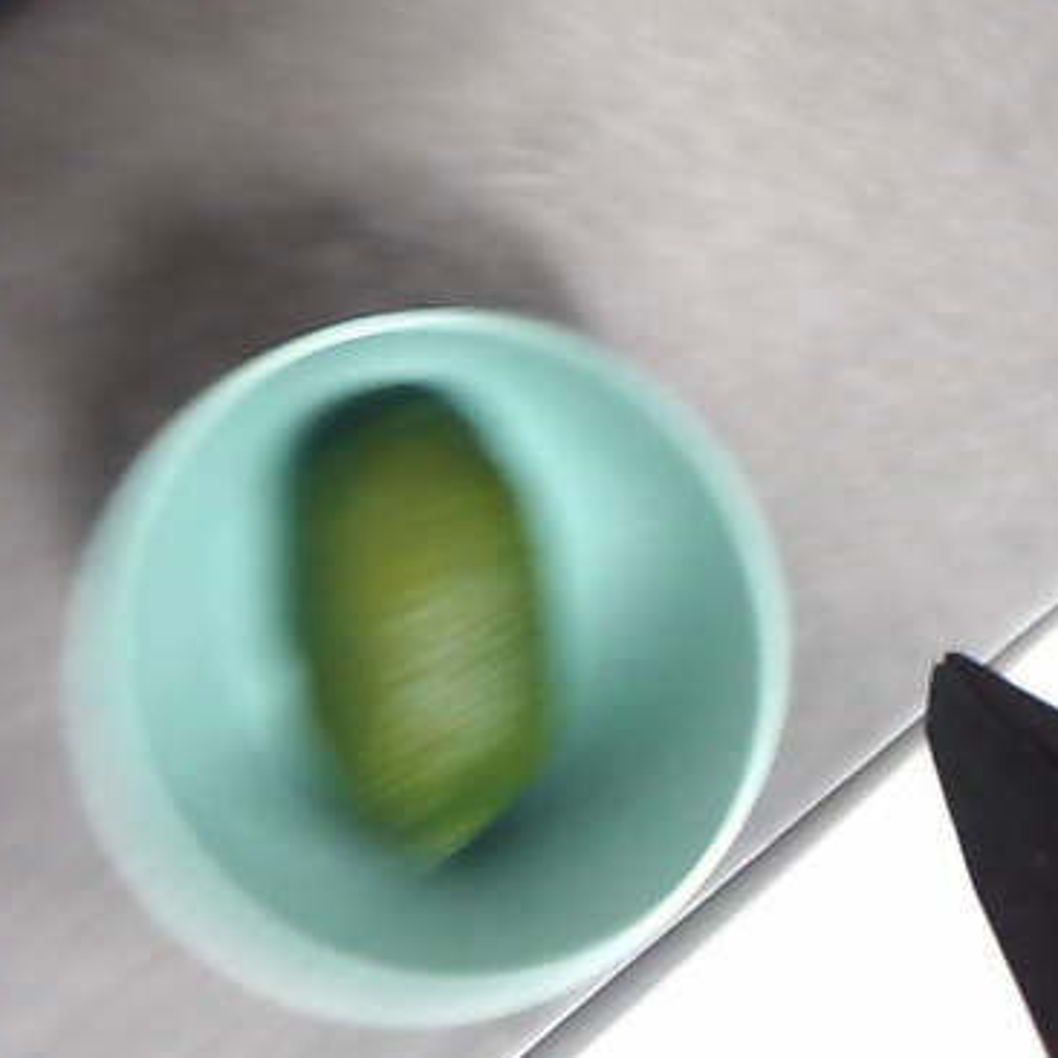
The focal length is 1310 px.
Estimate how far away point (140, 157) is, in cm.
27.0
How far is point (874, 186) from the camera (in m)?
0.29
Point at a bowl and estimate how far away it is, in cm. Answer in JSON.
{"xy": [232, 721], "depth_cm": 25.2}
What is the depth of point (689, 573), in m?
0.25
